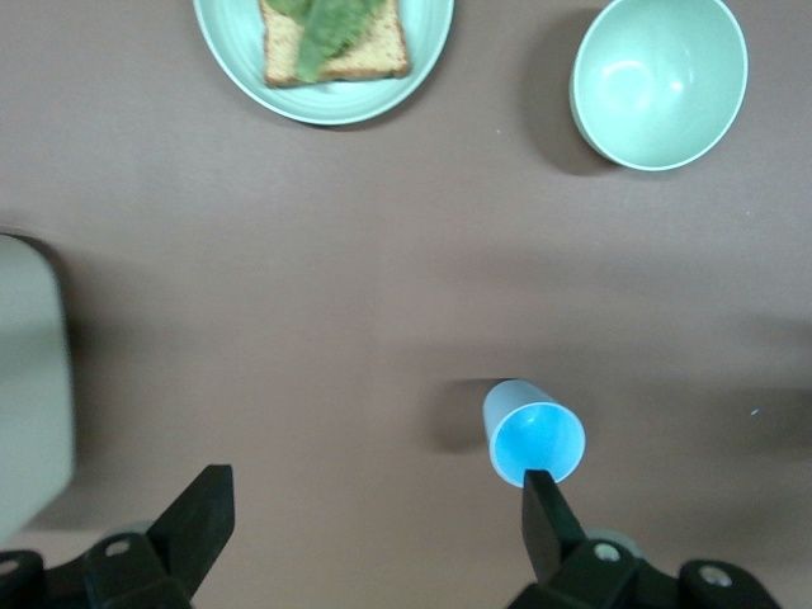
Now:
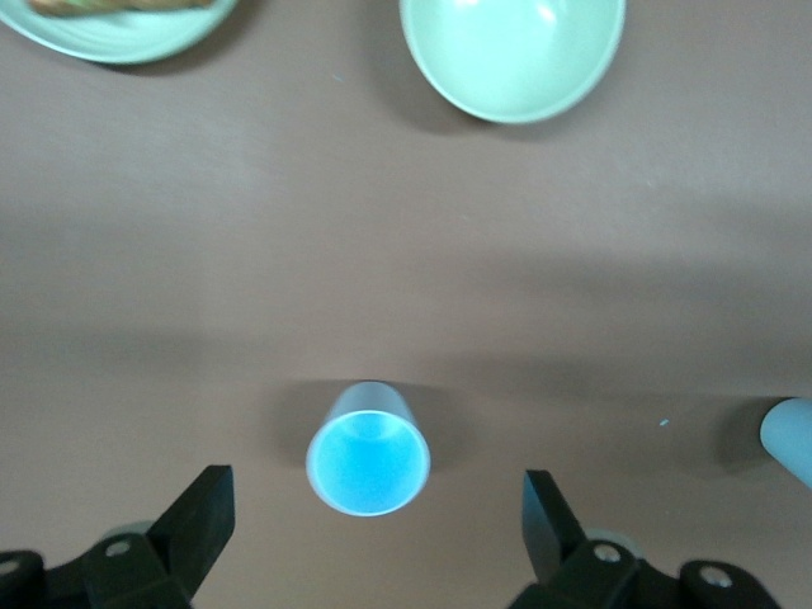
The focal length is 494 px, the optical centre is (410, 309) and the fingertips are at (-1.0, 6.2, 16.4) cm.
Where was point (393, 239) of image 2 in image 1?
[536, 260]
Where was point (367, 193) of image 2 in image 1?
[516, 223]
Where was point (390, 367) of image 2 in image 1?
[530, 367]
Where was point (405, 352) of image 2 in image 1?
[543, 354]
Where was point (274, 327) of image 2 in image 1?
[436, 336]
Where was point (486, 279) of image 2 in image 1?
[610, 291]
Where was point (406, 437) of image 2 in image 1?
[568, 422]
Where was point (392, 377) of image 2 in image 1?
[532, 376]
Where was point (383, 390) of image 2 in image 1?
[526, 386]
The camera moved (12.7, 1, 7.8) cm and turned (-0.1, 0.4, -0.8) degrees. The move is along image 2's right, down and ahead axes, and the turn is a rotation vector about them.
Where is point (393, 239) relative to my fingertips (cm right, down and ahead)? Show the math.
Same point in image 1: (536, 260)
Lens distortion: small
With the camera's turn undone = (536, 260) rotated by (0.1, -0.4, 0.8) degrees = (533, 261)
Parallax in x = 533 − 393 = 140 px
Pixels from centre = 533 − 410 = 123 px
Depth = (focal length × move right − pixels from centre × move ahead) / parallax = (494 × 12.7 − 123 × 7.8) / 140 = (6273.8 − 959.4) / 140 = 5314.4 / 140 = 38.0 cm
Right of the camera = (x − centre x) × depth / focal length = (393 − 410) × 38.0 / 494 = -1.3 cm
Down from the camera = (y − centre y) × depth / focal length = (239 − 309) × 38.0 / 494 = -5.4 cm
Offset = (right, down, depth) − fingertips = (-1.3, -5.4, 38.0) − (-1.0, 6.2, 16.4) = (-0.3, -11.6, 21.6) cm
Is that point where the fingertips would close? no
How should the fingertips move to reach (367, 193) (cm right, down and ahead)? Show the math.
Same point in image 1: (516, 223)
Lens distortion: small
With the camera's turn undone = (516, 223) rotated by (0.1, -0.4, 0.8) degrees = (514, 224)
Parallax in x = 514 − 367 = 147 px
Pixels from centre = 514 − 410 = 104 px
Depth = (focal length × move right − pixels from centre × move ahead) / parallax = (494 × 12.7 − 104 × 7.8) / 147 = (6273.8 − 811.2) / 147 = 5462.6 / 147 = 37.2 cm
Right of the camera = (x − centre x) × depth / focal length = (367 − 410) × 37.2 / 494 = -3.2 cm
Down from the camera = (y − centre y) × depth / focal length = (193 − 309) × 37.2 / 494 = -8.7 cm
Offset = (right, down, depth) − fingertips = (-3.2, -8.7, 37.2) − (-1.0, 6.2, 16.4) = (-2.2, -14.9, 20.8) cm
Is that point where the fingertips would close? no
